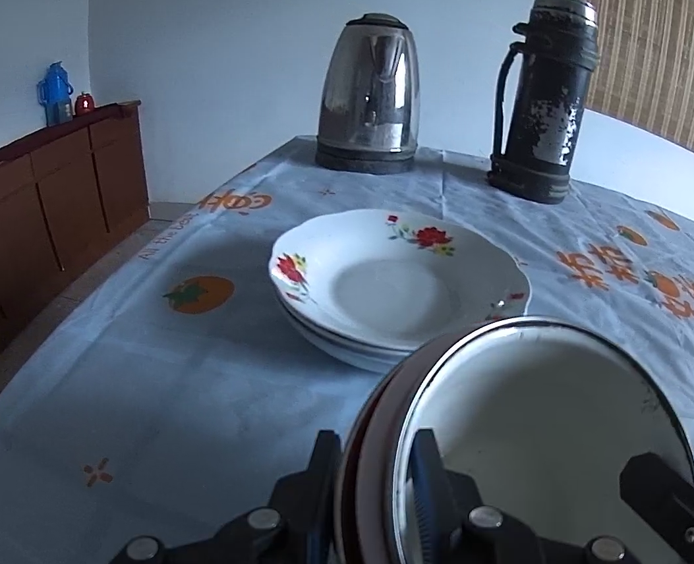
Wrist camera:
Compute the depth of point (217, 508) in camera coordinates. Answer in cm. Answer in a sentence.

It's about 16.0 centimeters away.

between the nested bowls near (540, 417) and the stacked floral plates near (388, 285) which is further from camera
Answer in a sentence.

That would be the stacked floral plates.

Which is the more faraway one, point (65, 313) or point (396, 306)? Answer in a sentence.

Point (65, 313) is the farther one.

